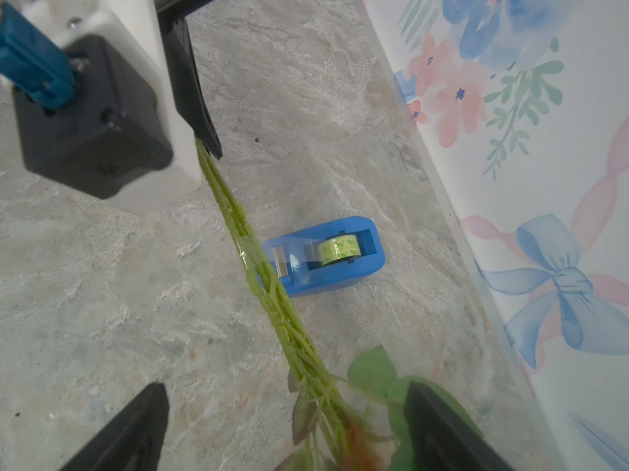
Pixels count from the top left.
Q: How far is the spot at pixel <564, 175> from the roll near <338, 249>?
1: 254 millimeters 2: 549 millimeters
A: 1
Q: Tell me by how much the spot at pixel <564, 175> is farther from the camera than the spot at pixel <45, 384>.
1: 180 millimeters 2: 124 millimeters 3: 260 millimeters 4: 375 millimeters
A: 2
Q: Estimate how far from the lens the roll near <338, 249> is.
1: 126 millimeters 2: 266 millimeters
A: 2
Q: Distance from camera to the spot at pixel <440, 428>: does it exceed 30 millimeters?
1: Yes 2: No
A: 1
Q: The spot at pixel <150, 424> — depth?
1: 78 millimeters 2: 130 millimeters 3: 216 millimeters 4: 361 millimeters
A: 1
